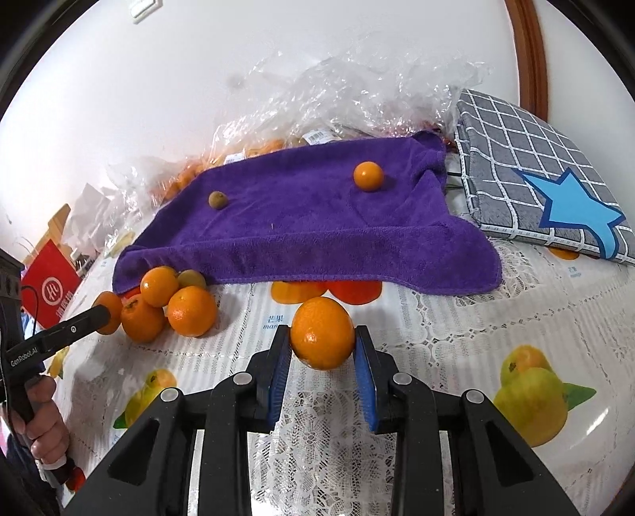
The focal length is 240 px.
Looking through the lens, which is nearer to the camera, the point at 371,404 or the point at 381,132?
the point at 371,404

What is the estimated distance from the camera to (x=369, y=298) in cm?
16.0

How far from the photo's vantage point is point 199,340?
162 millimetres

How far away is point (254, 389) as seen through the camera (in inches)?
2.92

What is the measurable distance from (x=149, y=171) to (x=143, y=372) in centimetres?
39.1

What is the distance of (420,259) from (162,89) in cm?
62.2

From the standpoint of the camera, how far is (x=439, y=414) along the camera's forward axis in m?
0.06

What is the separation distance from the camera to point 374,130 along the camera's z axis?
1.034ft

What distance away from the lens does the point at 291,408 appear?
11.7 cm

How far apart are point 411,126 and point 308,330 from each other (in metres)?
0.33

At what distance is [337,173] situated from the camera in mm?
292

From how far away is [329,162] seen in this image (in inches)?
11.95

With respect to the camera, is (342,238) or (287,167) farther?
(287,167)

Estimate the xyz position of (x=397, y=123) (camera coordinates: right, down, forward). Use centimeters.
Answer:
(11.0, -21.5, 30.0)

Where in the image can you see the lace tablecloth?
[457,318]

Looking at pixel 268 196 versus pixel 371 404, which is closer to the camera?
pixel 371 404

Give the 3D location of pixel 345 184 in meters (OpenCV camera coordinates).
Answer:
(0.027, -0.097, 0.266)

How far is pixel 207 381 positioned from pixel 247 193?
250 mm

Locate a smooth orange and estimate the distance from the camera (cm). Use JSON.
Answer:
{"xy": [322, 332], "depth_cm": 10.1}
